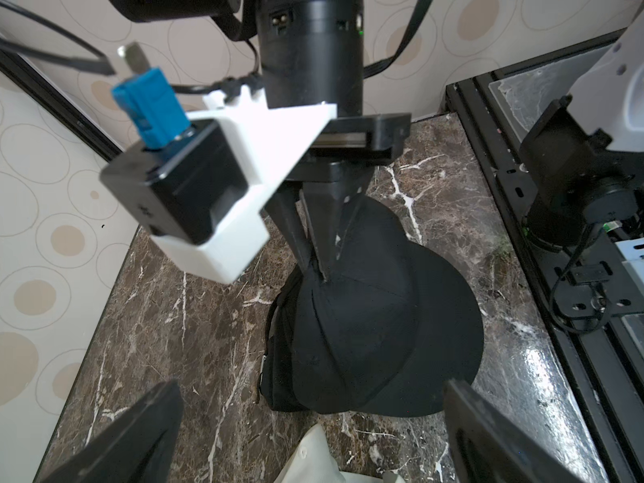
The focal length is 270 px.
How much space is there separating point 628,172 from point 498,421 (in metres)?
0.258

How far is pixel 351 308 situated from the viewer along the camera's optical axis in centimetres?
18.7

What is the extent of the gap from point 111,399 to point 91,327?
0.631ft

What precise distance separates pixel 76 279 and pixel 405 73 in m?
0.740

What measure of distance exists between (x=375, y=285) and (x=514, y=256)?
246mm

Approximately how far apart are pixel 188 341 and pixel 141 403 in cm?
39.5

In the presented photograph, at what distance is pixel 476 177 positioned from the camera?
40.8 cm

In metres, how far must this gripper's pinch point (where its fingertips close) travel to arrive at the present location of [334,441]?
0.258

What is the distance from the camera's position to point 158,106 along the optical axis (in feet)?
0.228

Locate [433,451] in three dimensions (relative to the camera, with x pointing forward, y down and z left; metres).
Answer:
(0.272, 0.193, -0.109)

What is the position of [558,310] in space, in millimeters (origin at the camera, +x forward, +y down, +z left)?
(293, 67, -245)

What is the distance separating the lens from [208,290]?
1.511 ft

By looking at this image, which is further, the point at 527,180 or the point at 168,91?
the point at 527,180

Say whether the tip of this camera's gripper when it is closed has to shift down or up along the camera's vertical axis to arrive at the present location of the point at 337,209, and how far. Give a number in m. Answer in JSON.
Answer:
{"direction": "up", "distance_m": 0.067}

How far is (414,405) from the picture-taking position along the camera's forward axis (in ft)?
0.831

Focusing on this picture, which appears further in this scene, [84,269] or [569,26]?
[84,269]

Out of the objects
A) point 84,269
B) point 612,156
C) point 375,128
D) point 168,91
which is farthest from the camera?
point 84,269

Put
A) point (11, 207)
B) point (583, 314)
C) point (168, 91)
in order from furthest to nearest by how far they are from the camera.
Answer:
point (11, 207) > point (583, 314) > point (168, 91)

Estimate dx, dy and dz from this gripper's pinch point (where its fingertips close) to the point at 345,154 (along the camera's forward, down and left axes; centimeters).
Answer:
(4.6, -9.3, -1.6)

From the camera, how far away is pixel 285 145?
4.12 inches

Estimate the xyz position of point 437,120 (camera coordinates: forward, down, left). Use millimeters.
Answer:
(487, -200, -202)

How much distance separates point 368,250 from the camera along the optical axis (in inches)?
7.76

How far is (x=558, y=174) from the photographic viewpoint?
9.40 inches

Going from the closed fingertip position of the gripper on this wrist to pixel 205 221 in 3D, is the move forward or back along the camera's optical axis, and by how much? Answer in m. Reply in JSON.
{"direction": "back", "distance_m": 0.018}

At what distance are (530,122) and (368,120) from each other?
0.434 meters

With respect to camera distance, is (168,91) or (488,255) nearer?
(168,91)

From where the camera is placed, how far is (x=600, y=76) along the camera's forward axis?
0.674ft
